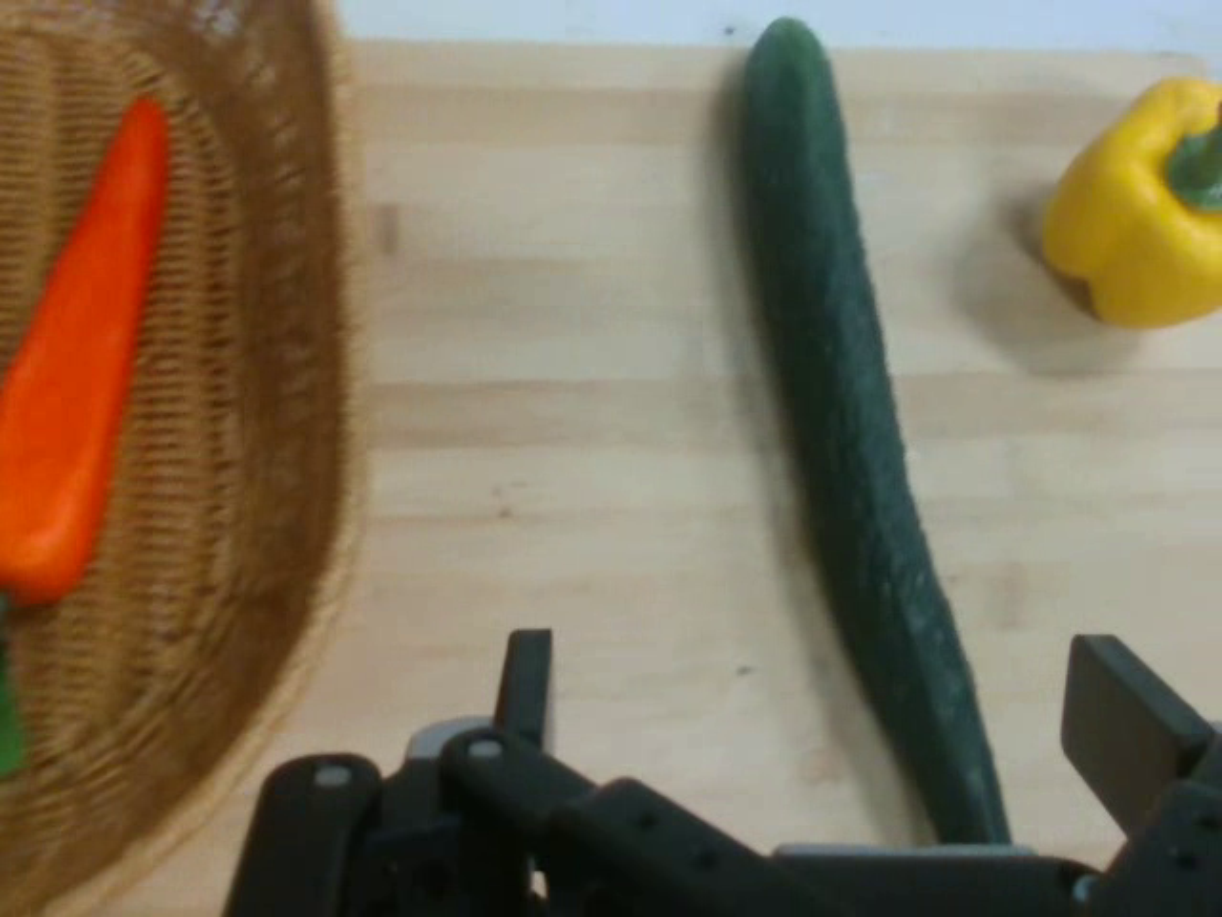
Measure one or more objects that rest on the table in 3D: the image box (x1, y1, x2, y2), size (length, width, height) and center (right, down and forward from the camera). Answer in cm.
1. green cucumber: [739, 19, 1010, 842]; [28.8, 3.9, 4.1]; [8.1, -1.5, 40.5] cm

